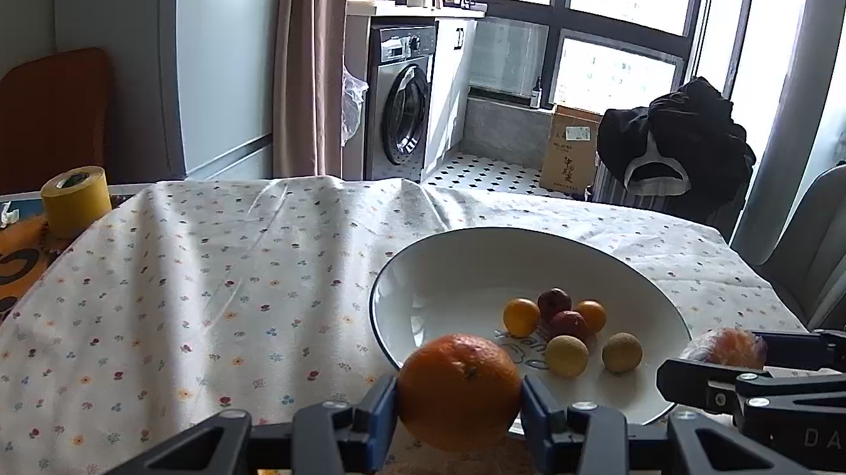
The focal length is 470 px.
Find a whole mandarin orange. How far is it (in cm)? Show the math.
Pixel: (458, 386)
Opposite edges: (397, 393), (520, 393)
Span in pixels = 520 − 397 = 123 px
Physical span ≈ 3.6 cm
Depth = focal length × physical span ÷ span in pixels = 470 × 3.6 ÷ 123 = 13.8 cm
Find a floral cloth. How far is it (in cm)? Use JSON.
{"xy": [197, 301], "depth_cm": 29.9}
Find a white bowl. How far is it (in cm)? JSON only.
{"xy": [454, 281], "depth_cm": 33.5}
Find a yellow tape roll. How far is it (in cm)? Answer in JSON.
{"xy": [75, 196], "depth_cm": 33.9}
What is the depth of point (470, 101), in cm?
274.5
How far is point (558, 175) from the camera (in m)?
2.48
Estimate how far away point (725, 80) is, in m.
1.60
